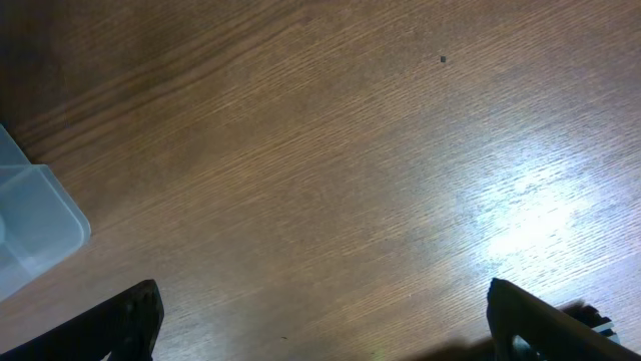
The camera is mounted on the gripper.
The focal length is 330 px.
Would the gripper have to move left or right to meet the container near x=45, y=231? I'd say left.
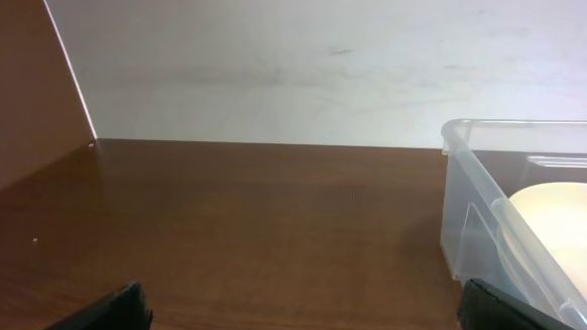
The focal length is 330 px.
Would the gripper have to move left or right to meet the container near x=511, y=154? I'd say right.
